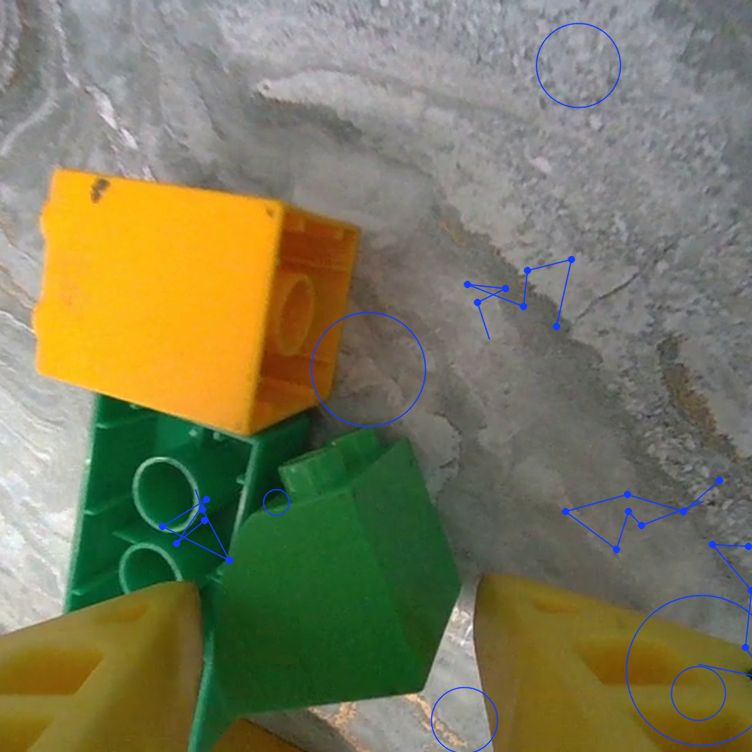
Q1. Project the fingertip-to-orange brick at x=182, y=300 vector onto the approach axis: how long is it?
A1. 1.1 cm

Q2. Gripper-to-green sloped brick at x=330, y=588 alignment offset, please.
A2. left by 0.1 cm, up by 1.2 cm

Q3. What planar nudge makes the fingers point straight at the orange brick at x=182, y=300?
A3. left by 2.2 cm, up by 4.6 cm

